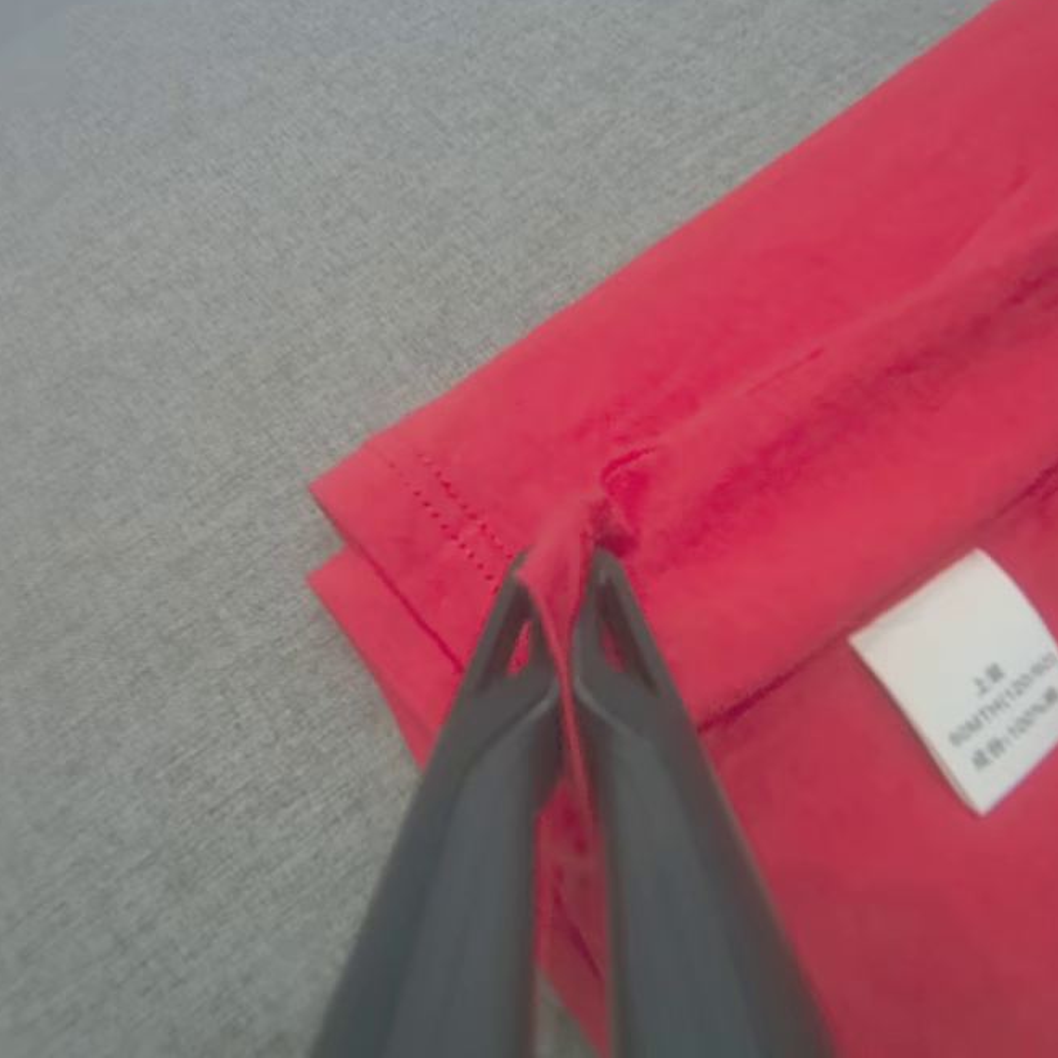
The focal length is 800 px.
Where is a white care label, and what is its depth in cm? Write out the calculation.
Position in the image: (973, 683)
Edge pixels: (917, 590), (1040, 763)
Span in pixels = sqrt((1040 - 917)^2 + (763 - 590)^2) = 212 px
Physical span ≈ 3.0 cm
Depth = focal length * physical span / span in pixels = 800 * 3.0 / 212 = 11.3 cm
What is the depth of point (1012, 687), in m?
0.118
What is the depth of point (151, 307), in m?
0.180
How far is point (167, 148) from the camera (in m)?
0.213
